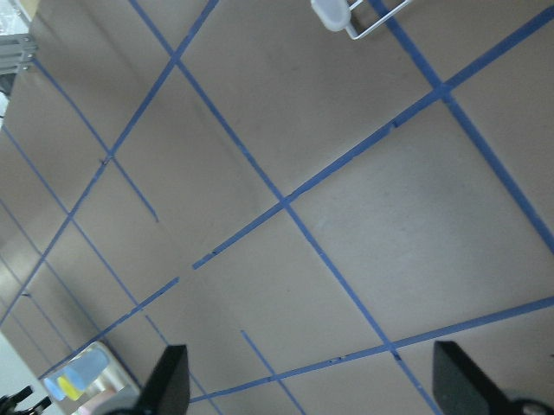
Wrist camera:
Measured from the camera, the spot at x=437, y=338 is 19.4in away.
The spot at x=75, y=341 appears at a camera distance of 43.8in.
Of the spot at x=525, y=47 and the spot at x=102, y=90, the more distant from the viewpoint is the spot at x=102, y=90.
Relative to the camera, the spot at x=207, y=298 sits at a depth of 27.9in.
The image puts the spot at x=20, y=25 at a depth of 26.6in.
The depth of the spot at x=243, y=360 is 28.6in.
